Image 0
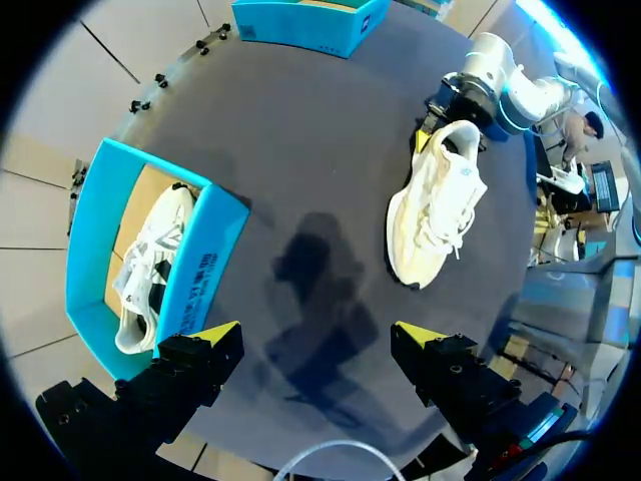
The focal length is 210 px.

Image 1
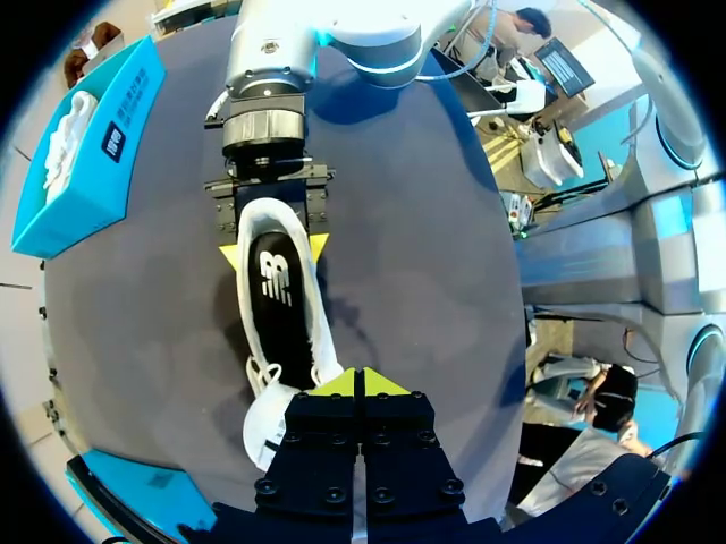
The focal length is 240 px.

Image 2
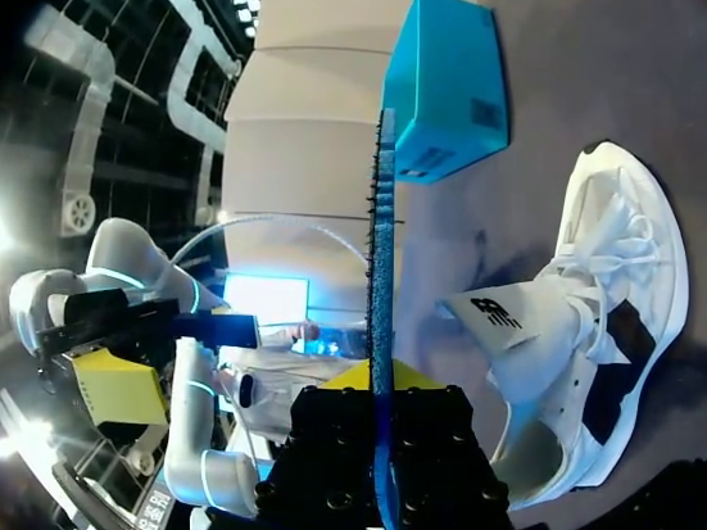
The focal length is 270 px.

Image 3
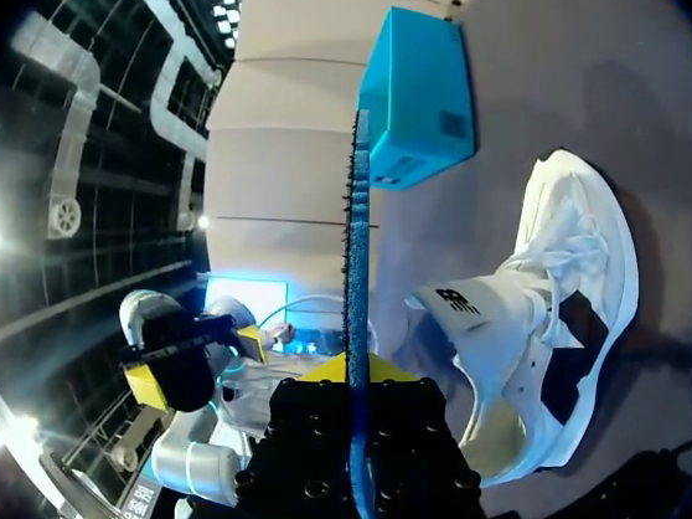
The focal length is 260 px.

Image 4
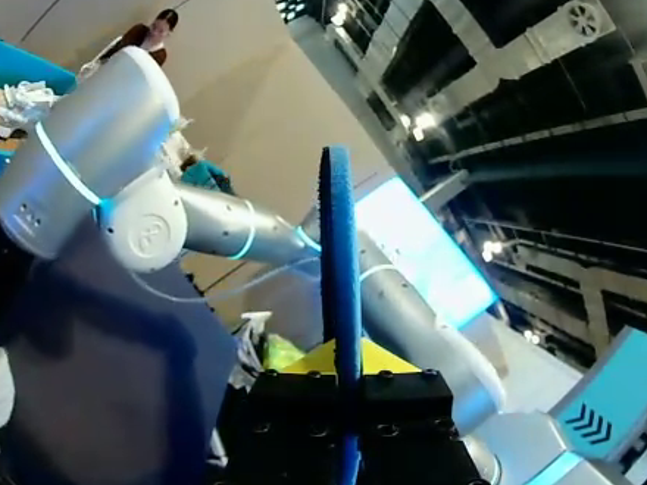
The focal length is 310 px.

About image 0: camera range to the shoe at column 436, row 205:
24 centimetres
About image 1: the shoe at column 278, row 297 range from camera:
24 centimetres
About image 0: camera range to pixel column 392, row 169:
34 centimetres
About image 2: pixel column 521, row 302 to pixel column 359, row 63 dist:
219 centimetres
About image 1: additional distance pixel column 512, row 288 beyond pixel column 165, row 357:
14 centimetres
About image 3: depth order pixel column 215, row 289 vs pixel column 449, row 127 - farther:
pixel column 215, row 289
